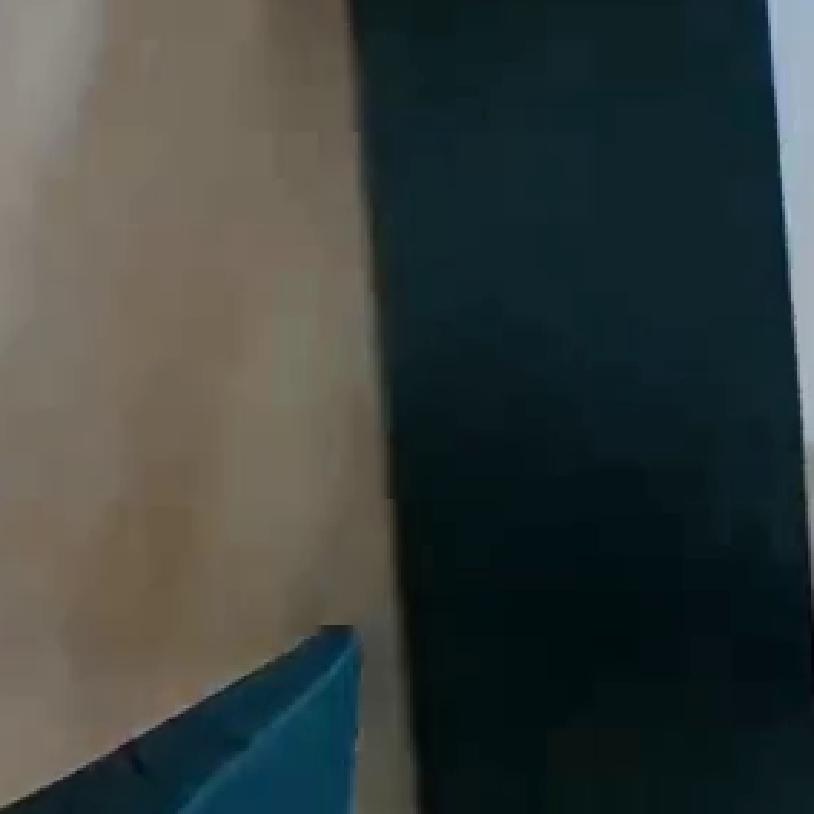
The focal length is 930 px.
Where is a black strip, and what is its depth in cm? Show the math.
Pixel: (568, 121)
Opposite edges: (400, 524), (802, 491)
Size in pixels = sqrt((802 - 400)**2 + (524 - 491)**2) = 403 px
Real size ~ 5.1 cm
Distance from the camera = focal length * real size / size in pixels = 930 * 5.1 / 403 = 11.8 cm
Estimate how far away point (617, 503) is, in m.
0.12
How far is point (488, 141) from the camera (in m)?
0.11
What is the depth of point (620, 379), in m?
0.12
